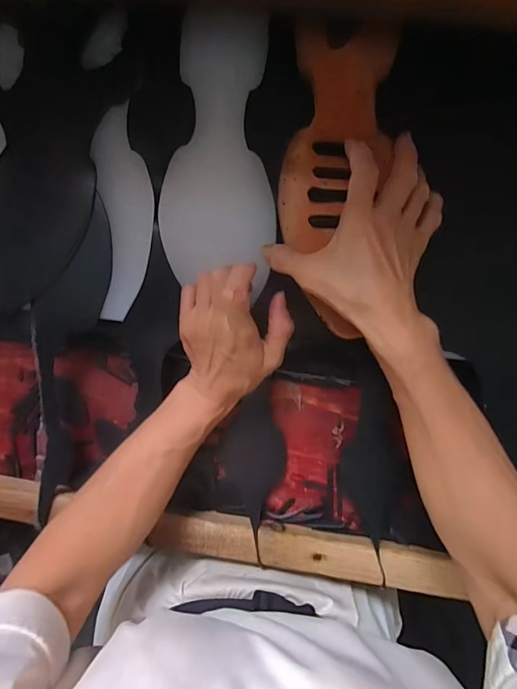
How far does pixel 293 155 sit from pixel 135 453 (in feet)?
0.904

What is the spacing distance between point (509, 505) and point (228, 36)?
0.415 metres

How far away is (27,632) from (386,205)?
1.164ft

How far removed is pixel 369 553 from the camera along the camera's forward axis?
36.8 cm

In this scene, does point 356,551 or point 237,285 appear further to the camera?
point 356,551

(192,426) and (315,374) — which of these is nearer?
(192,426)

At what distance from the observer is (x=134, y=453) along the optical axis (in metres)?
0.322

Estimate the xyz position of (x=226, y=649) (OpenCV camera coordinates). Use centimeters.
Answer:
(-1.8, 17.3, 22.8)

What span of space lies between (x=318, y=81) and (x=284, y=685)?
1.338 ft

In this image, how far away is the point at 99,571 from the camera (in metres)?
0.296

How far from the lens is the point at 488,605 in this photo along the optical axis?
257 mm

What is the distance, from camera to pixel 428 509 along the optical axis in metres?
0.280

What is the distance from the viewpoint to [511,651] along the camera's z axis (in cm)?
22.5

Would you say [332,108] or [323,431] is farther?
[323,431]

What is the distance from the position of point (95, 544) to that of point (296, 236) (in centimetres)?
28.0

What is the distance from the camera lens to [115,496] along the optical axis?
1.007ft

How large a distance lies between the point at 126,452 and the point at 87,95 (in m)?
0.319

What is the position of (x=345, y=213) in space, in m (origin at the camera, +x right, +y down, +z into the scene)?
(0.062, -0.094, 0.278)

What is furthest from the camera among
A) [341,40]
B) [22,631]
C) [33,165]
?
[33,165]

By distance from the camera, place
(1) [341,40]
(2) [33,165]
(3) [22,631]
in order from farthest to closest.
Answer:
(2) [33,165] > (1) [341,40] > (3) [22,631]

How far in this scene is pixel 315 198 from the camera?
312 millimetres

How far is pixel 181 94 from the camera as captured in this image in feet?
1.105

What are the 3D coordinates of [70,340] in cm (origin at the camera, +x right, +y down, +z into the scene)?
(-18.0, -0.4, 37.1)
